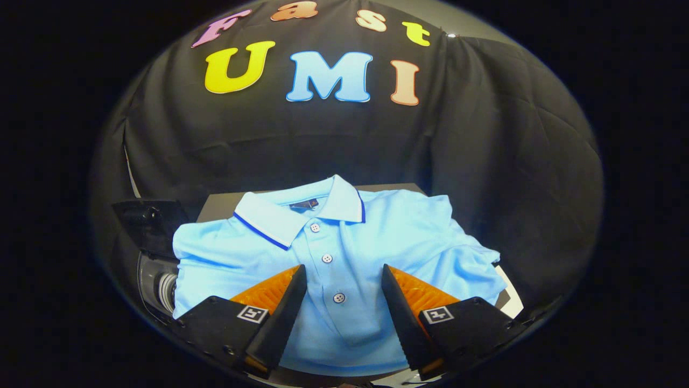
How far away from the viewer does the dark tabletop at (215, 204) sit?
21.5 centimetres
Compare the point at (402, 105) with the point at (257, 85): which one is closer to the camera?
the point at (257, 85)
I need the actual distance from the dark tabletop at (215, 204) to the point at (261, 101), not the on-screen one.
58.9 centimetres
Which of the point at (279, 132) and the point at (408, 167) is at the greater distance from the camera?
the point at (408, 167)
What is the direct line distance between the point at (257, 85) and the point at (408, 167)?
91.8 centimetres
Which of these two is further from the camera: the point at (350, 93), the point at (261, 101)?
the point at (350, 93)
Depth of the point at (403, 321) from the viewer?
7.2 centimetres
